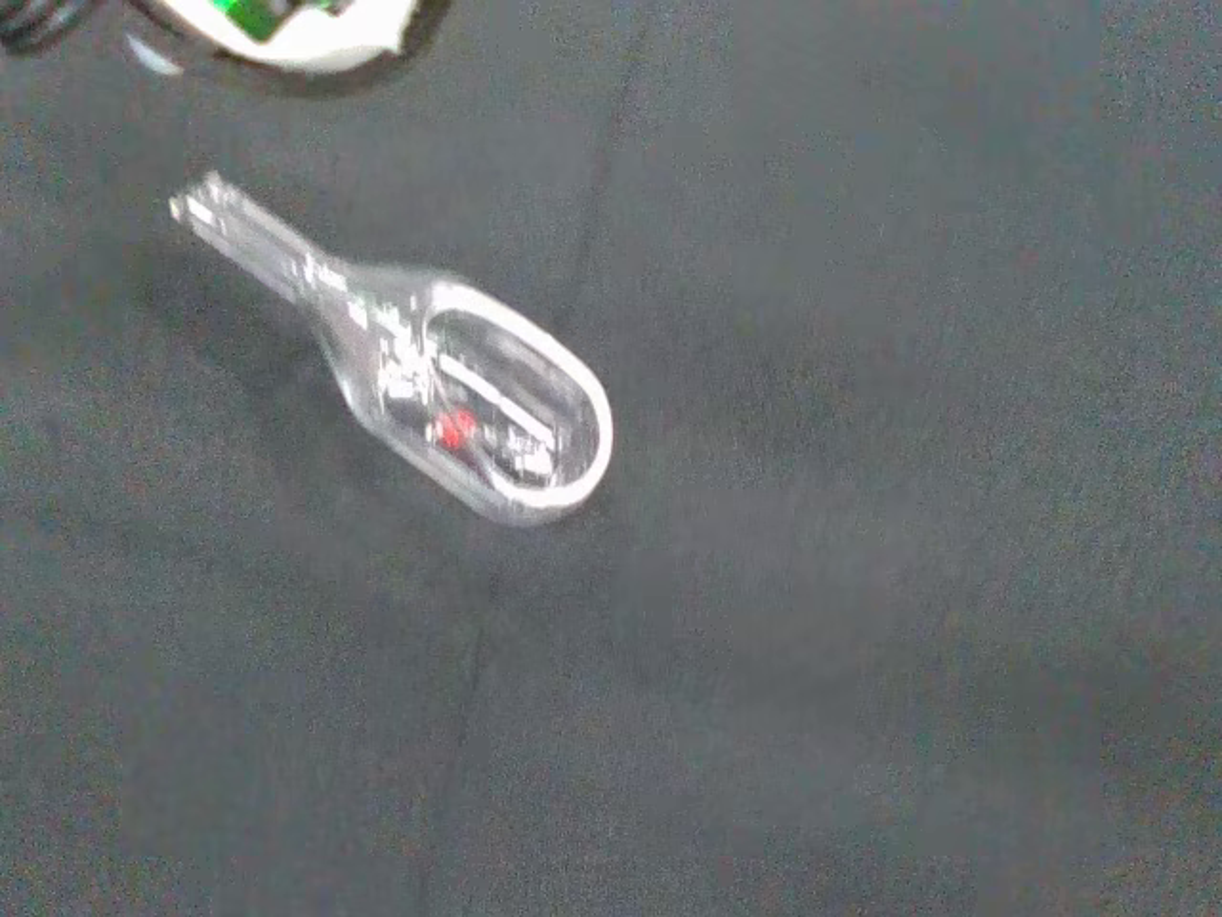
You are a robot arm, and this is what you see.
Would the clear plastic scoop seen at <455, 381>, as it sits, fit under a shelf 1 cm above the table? No.
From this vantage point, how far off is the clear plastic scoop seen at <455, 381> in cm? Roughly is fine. 23
